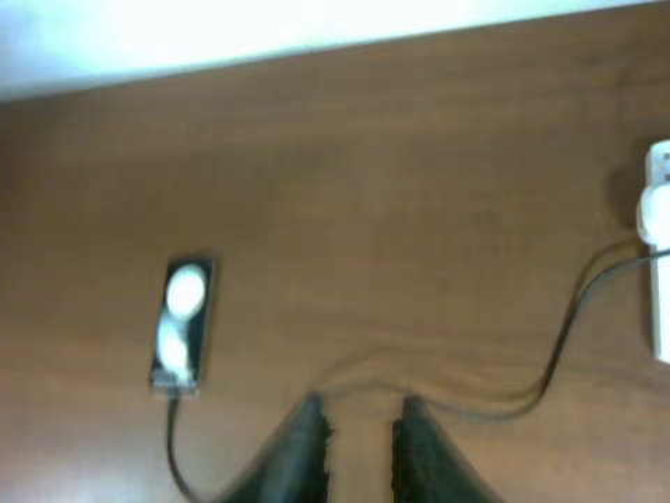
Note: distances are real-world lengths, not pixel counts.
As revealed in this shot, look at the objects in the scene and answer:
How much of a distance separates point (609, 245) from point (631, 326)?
8.0 cm

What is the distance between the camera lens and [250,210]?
1.942 ft

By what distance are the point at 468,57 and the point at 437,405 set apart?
1.341 ft

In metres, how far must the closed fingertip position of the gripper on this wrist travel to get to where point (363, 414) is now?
0.387

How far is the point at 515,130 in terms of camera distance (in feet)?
1.621

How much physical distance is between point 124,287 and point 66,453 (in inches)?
8.36

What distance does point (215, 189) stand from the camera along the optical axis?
2.047 ft

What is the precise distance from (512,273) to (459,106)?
21.3 cm

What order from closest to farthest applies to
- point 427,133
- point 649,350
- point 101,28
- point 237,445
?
point 649,350
point 237,445
point 427,133
point 101,28

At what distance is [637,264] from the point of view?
40.8cm

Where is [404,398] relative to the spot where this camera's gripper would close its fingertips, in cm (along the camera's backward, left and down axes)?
(-35.4, -6.4, 11.2)

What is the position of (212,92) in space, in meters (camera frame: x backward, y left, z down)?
(-0.686, 0.180, -0.236)

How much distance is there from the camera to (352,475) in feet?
1.459

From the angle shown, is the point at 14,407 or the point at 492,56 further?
the point at 14,407

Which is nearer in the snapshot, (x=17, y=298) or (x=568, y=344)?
(x=568, y=344)

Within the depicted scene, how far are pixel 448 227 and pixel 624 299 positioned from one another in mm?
183

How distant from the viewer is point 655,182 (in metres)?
0.403

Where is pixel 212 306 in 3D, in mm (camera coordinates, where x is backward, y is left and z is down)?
(-566, 148, 68)

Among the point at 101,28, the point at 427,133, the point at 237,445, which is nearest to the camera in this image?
the point at 237,445

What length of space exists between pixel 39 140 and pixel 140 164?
245 millimetres

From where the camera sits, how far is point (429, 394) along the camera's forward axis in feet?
1.448

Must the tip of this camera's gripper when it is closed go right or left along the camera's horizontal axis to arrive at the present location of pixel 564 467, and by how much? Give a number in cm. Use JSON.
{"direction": "right", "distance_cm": 19.5}

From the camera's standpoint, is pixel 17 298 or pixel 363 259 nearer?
pixel 363 259

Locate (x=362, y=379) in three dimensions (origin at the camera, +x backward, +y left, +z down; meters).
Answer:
(-0.471, -0.029, 0.133)

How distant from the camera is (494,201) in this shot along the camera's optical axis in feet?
1.567

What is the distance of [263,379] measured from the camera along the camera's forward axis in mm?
511

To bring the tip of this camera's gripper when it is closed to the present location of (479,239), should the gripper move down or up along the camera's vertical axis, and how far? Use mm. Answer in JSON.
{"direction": "up", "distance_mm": 47}
